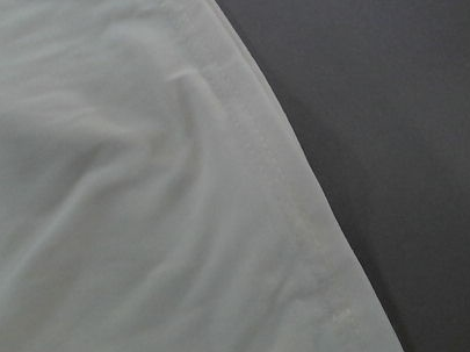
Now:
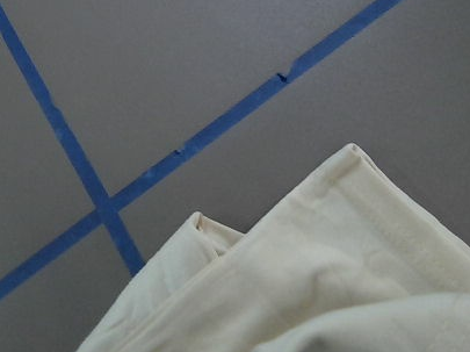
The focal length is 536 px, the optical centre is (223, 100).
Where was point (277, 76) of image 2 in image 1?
out of view
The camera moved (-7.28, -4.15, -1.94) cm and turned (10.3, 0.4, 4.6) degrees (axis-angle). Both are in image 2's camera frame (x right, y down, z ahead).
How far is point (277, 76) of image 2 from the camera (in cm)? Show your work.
Same point in image 1: out of view, so can't triangulate
Depth by eye: about 31.2 cm
